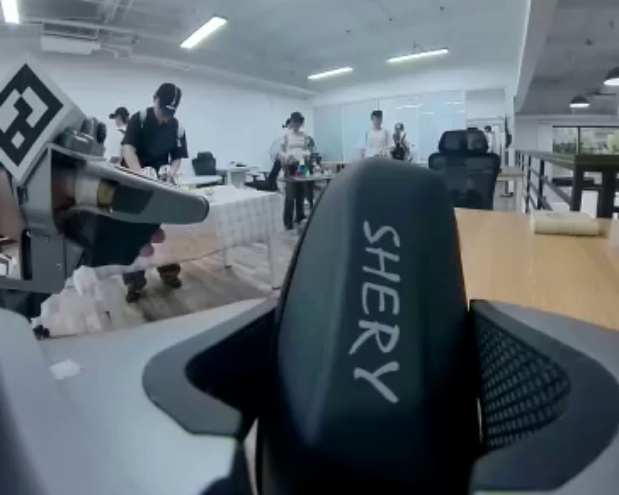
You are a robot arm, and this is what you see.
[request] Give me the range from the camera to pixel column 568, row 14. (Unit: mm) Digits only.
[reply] 1502
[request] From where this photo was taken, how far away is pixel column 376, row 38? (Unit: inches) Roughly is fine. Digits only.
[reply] 166
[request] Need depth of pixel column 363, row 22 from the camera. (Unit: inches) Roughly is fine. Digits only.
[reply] 144
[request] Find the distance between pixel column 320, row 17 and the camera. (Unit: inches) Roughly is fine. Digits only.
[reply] 141
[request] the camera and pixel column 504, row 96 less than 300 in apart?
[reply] Yes.
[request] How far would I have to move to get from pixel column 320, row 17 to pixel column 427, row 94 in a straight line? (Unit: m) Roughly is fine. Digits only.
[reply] 2.86
